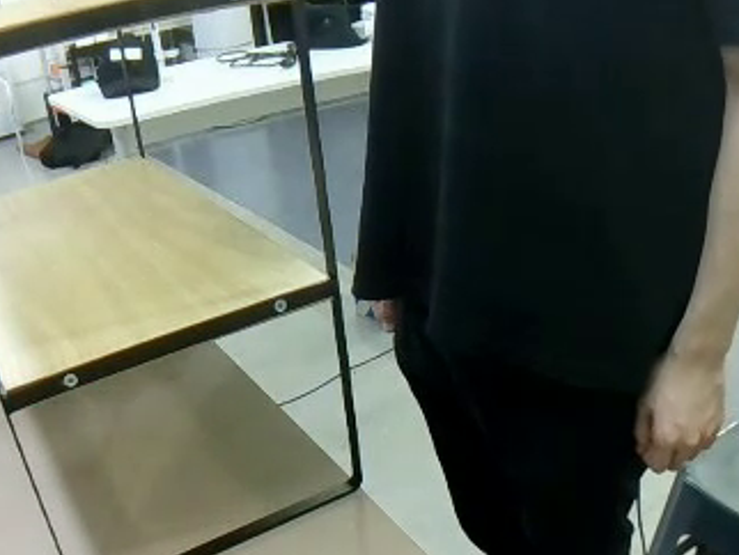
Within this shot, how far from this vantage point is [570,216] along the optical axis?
0.60m

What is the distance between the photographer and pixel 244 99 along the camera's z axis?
192.0 cm

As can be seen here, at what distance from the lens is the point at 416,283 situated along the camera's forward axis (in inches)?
31.49

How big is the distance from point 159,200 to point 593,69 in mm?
358

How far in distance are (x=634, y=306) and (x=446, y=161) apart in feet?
0.62

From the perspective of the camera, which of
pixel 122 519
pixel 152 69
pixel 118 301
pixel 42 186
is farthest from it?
pixel 152 69

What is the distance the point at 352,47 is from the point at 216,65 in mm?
407

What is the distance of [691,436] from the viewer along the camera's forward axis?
59.2 centimetres

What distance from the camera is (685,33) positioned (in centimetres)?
52.5

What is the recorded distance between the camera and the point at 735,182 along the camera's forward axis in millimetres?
545

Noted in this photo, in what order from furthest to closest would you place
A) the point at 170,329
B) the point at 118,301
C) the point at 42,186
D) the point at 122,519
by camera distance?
1. the point at 42,186
2. the point at 122,519
3. the point at 118,301
4. the point at 170,329

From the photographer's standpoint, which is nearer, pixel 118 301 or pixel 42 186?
pixel 118 301

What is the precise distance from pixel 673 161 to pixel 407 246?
29.6 cm

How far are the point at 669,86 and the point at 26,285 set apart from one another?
462 mm

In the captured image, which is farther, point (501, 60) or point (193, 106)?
point (193, 106)

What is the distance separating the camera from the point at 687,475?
115.2 cm

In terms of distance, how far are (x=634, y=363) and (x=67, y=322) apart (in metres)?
0.42

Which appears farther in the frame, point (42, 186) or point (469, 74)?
point (42, 186)

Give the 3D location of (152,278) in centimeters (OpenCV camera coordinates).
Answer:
(-14.0, -0.1, 52.4)

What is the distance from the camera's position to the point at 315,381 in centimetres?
224.6

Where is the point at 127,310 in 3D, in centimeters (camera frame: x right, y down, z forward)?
(-14.4, 1.8, 48.0)

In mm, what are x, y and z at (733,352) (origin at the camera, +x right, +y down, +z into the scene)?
(1002, 186, 2125)

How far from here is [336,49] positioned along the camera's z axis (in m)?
2.42
